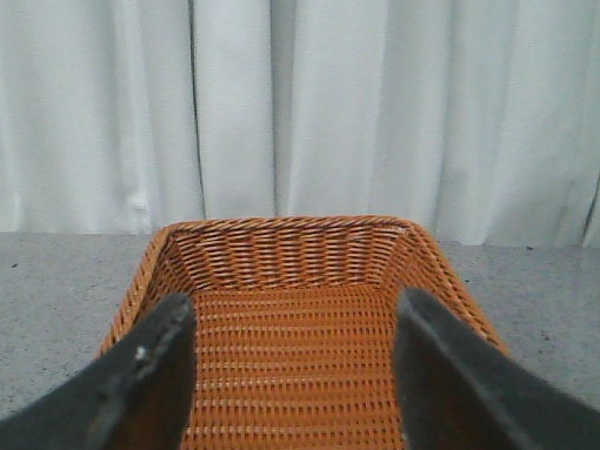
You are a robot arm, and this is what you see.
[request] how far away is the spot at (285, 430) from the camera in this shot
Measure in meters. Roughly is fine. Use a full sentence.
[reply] The spot at (285, 430) lies at roughly 0.37 meters from the camera.
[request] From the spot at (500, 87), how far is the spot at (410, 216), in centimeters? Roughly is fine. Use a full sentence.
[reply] distance from the spot at (500, 87) to the spot at (410, 216) is roughly 17 centimeters
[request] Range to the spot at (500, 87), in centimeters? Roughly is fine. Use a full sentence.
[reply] The distance between the lens and the spot at (500, 87) is 61 centimeters.
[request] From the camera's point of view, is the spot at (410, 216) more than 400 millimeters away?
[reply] yes
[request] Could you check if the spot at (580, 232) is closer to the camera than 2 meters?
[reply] yes
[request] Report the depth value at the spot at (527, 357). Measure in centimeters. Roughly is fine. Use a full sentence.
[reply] Along the camera's viewing axis, the spot at (527, 357) is 47 centimeters out.
